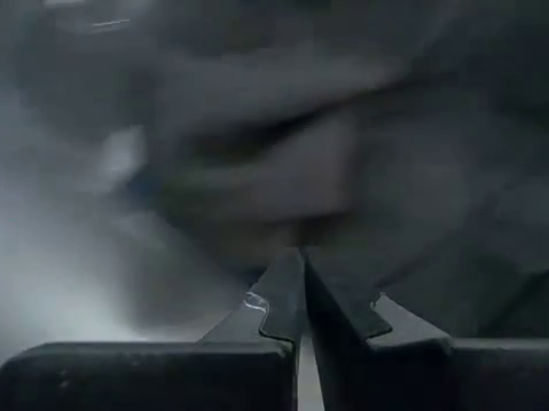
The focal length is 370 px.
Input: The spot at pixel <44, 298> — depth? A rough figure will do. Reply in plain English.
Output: From where the picture was taken, the spot at pixel <44, 298> is about 183 millimetres away.
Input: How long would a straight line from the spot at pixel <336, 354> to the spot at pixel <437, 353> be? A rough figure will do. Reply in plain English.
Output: A string stretched from the spot at pixel <336, 354> to the spot at pixel <437, 353> would measure 38 millimetres.
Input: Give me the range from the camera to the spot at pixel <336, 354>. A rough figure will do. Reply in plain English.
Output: The spot at pixel <336, 354> lies at roughly 73 millimetres from the camera.
